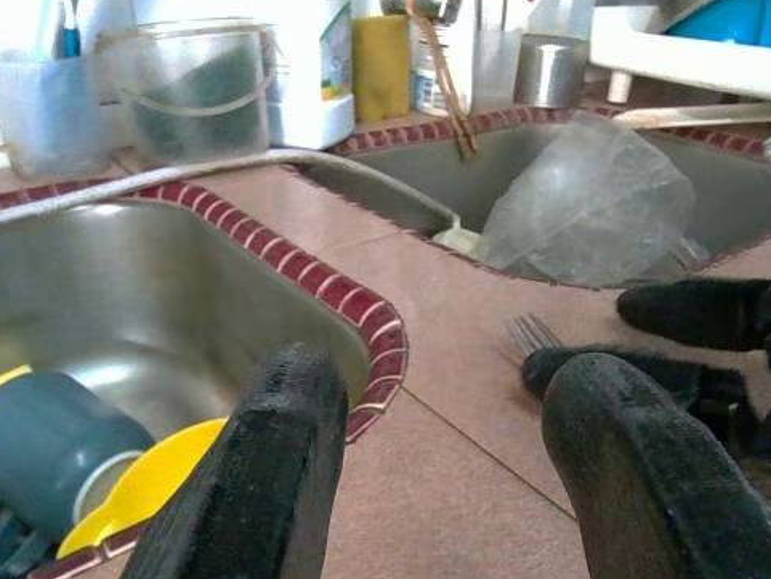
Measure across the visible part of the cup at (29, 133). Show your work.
Actual span ≈ 8.1 cm
Edge pixels: (29, 53), (29, 178)
Span in pixels = 178 - 53 = 125 px
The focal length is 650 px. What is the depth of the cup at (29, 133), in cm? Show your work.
Distance from the camera = focal length * actual span / span in pixels = 650 * 8.1 / 125 = 42.1 cm
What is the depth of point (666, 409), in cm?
8.1
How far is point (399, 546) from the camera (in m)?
0.183
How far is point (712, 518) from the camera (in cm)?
6.4
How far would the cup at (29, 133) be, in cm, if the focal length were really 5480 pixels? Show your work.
Distance from the camera = focal length * actual span / span in pixels = 5480 * 8.1 / 125 = 355.1 cm
